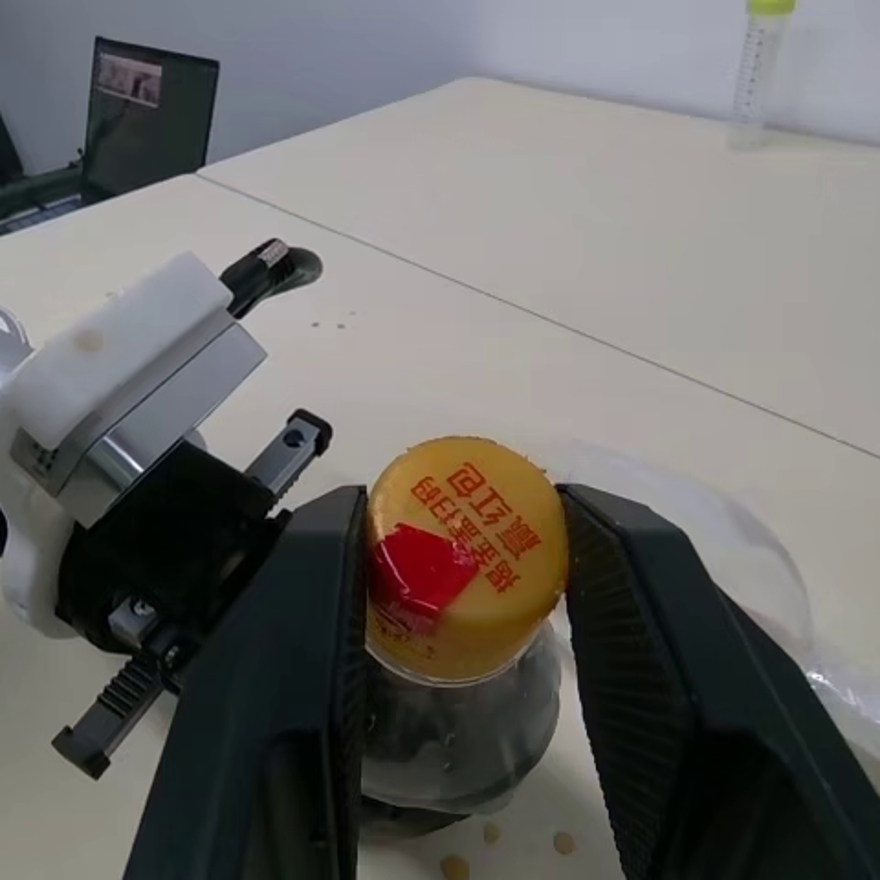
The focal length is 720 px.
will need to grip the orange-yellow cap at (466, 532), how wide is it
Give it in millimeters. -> The orange-yellow cap at (466, 532): about 24 millimeters.
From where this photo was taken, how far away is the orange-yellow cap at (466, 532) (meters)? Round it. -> Estimated at 0.09 meters.
